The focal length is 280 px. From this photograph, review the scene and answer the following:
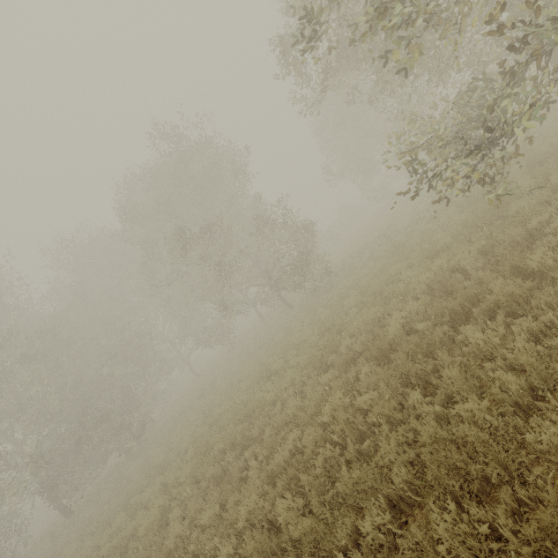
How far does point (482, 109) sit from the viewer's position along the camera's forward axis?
24.5 feet

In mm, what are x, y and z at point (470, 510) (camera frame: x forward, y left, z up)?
(2873, -1942, -2355)

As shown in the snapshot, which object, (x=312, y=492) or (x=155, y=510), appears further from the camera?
(x=155, y=510)

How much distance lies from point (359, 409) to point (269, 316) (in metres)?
20.5

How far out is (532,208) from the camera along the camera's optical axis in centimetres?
666

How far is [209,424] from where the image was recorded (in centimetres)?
1223

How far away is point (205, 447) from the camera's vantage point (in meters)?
9.86

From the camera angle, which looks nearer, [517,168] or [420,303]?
[420,303]

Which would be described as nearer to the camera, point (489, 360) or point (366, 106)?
point (489, 360)

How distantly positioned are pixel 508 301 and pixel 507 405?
2074mm

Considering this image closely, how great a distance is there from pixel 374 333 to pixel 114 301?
2355 cm

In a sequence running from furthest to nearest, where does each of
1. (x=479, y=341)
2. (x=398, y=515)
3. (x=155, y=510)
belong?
(x=155, y=510) → (x=479, y=341) → (x=398, y=515)

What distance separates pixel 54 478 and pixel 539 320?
24.9 meters

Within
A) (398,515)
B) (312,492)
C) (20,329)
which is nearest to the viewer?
(398,515)

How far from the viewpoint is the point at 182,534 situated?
6.47 meters

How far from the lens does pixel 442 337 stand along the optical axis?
18.0 feet

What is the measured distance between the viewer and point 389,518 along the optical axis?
3418 mm

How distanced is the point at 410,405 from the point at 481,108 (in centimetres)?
788

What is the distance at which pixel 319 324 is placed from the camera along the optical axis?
36.6 ft

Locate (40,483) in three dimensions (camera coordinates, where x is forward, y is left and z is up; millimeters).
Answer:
(16306, 13752, -11773)

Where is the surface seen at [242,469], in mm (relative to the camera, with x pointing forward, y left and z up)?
(7266, 930, -4890)

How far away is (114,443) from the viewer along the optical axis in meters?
18.2
